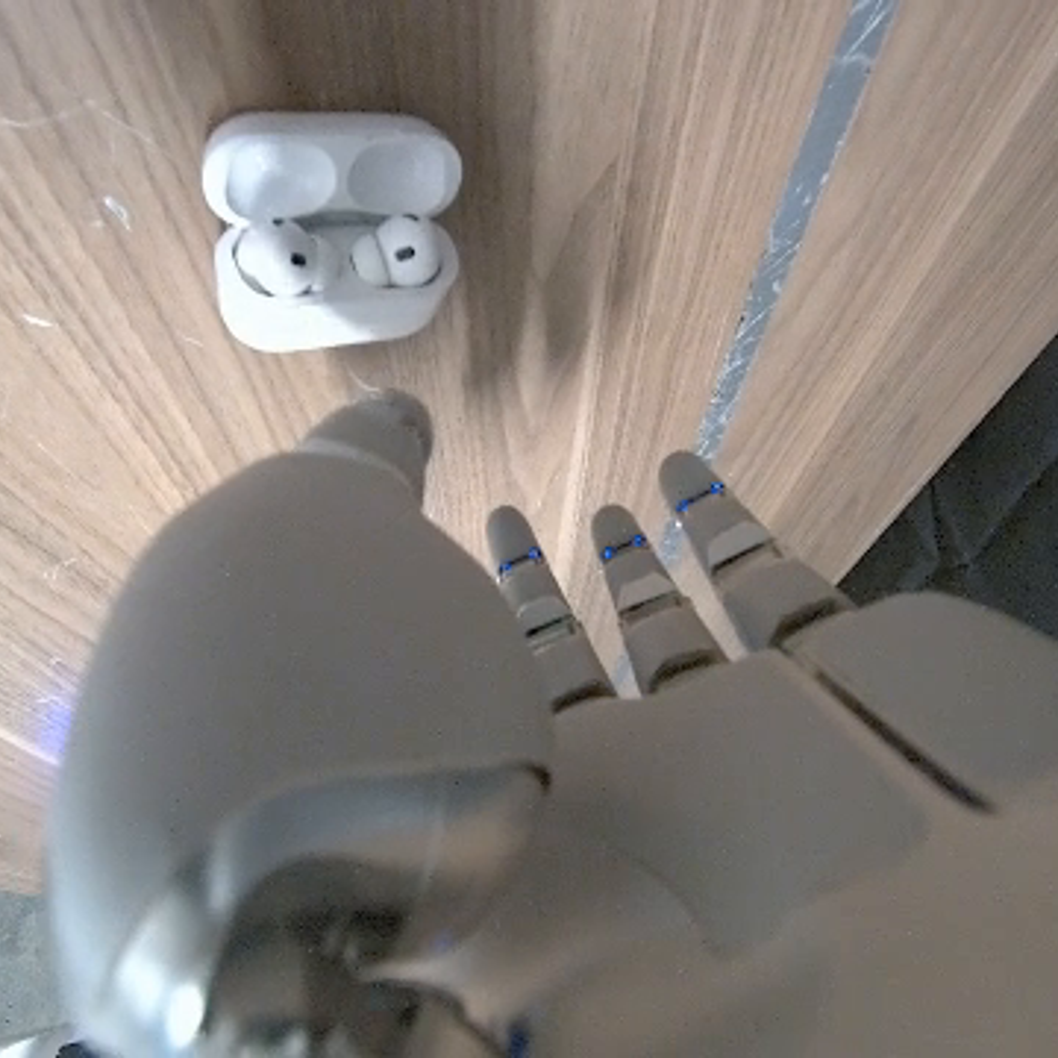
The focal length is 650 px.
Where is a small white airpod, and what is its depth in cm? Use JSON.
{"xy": [283, 254], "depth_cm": 15.0}
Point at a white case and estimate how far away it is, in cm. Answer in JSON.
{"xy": [333, 171], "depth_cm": 14.1}
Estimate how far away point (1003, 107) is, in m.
0.238
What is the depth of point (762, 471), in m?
0.396
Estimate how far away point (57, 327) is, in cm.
16.2
